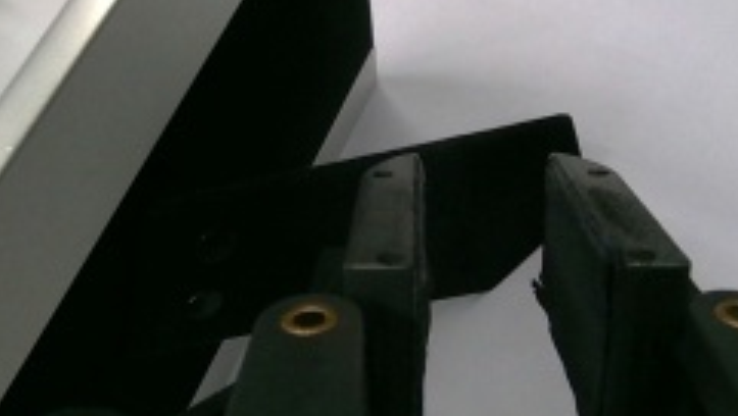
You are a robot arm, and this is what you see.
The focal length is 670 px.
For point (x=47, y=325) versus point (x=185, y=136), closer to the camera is point (x=47, y=325).
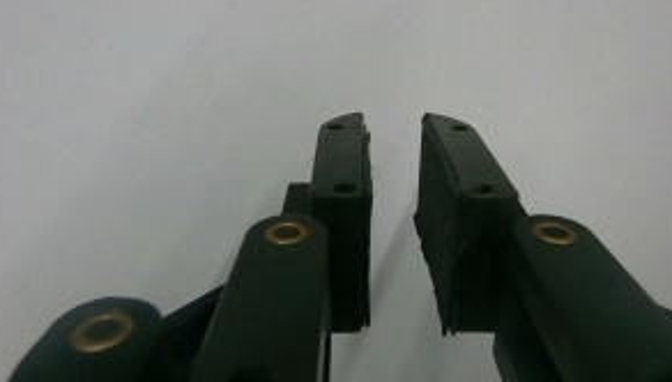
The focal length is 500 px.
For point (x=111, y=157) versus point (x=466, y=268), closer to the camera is point (x=466, y=268).
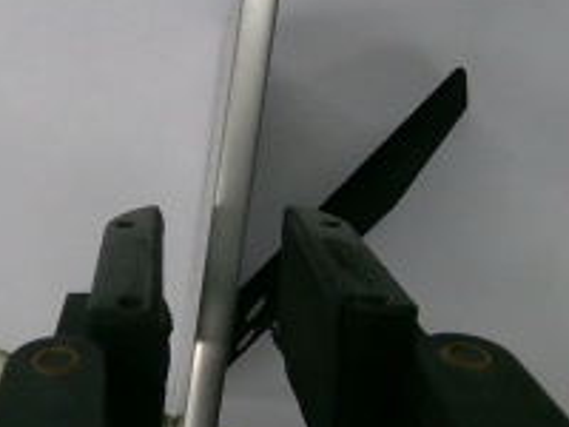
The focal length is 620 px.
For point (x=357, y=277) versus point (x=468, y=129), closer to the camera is point (x=357, y=277).
